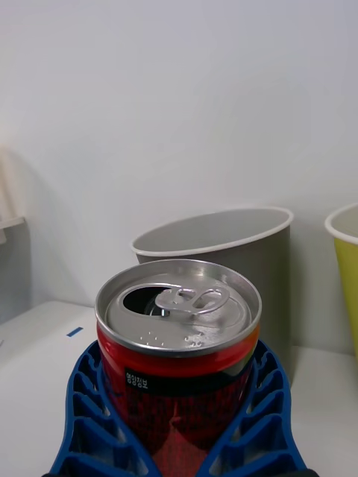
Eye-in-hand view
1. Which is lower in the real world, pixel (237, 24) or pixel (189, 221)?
Pixel (189, 221)
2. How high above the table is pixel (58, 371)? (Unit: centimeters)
0 centimeters
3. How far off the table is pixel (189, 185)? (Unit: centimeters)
28 centimeters
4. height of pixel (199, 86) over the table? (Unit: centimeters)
42 centimeters
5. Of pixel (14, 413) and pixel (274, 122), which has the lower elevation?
Pixel (14, 413)
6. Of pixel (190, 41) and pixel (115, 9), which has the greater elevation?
Pixel (115, 9)
